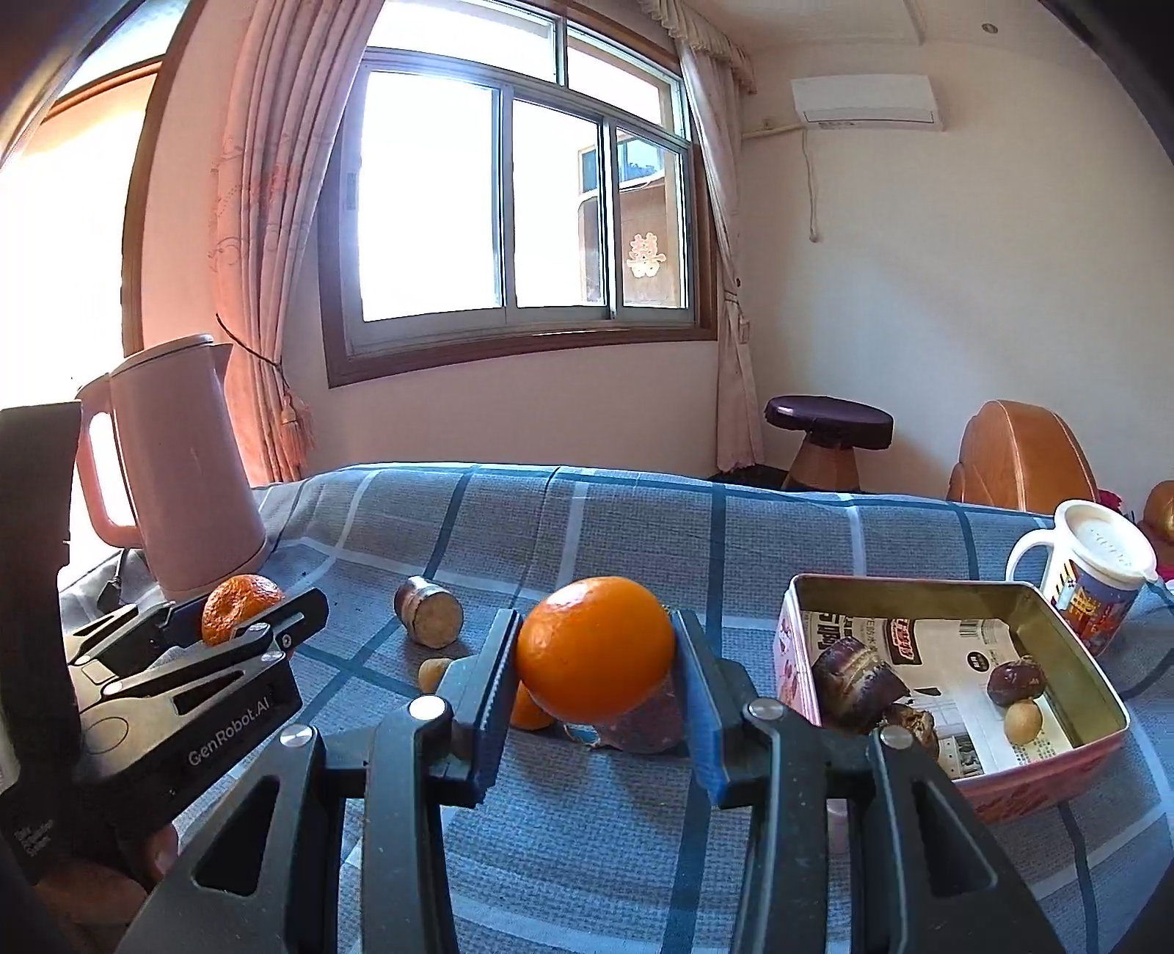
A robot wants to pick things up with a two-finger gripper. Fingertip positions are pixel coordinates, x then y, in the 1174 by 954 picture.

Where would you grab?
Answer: [[382, 645], [472, 600]]

